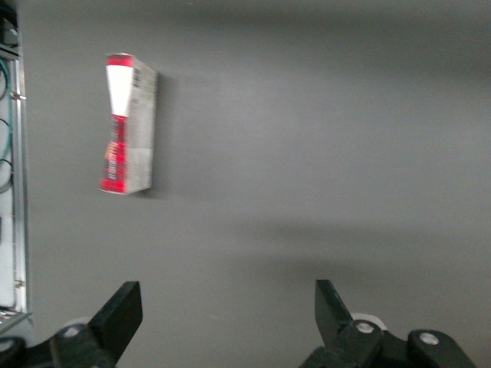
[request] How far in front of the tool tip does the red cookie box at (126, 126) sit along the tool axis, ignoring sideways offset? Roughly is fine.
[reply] 31 centimetres.
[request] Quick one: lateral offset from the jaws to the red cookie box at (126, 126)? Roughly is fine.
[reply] Left by 17 centimetres.
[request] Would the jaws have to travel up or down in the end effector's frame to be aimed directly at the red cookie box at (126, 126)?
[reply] Up.
